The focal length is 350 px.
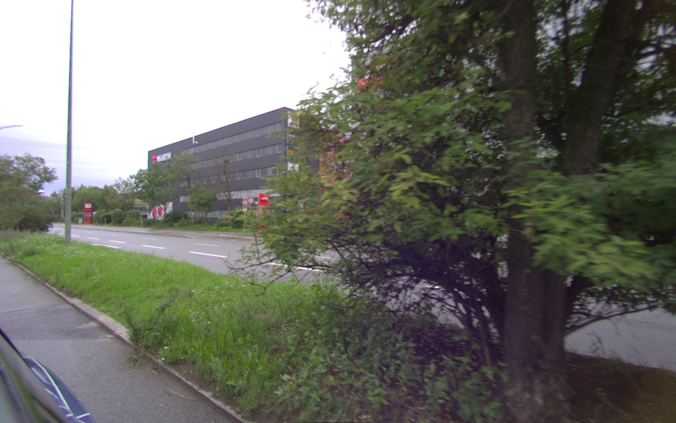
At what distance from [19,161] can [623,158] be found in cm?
3400

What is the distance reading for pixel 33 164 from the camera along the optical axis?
25.6m

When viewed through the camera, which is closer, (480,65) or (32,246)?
(480,65)

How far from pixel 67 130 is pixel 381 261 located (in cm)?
1212

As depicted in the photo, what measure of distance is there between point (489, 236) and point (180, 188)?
4554 centimetres

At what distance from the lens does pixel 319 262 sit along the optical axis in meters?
11.7

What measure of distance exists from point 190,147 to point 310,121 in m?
51.4

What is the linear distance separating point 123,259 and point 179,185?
4743cm

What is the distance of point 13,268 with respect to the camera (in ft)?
30.7

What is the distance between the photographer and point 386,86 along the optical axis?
5.34 feet

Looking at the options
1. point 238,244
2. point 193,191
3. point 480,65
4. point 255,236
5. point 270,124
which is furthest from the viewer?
point 193,191

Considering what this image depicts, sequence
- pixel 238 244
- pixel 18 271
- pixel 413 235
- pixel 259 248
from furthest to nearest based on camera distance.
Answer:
1. pixel 413 235
2. pixel 238 244
3. pixel 259 248
4. pixel 18 271

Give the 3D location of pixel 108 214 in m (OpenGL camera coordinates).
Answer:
(-41.32, -0.79, -64.64)

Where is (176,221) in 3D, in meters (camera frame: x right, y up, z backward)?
(-21.17, -1.43, -47.45)

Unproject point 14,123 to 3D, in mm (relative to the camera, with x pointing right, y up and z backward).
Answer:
(-31495, 8336, -34747)

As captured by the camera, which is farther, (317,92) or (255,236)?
(255,236)

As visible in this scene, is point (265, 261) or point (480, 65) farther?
point (265, 261)

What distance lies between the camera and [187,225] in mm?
41898

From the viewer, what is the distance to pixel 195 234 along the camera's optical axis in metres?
29.6

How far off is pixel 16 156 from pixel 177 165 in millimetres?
17800

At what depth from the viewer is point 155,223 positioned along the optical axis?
48.1 meters

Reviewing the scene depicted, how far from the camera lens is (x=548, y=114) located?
11.2 ft

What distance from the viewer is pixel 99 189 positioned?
78.1 m
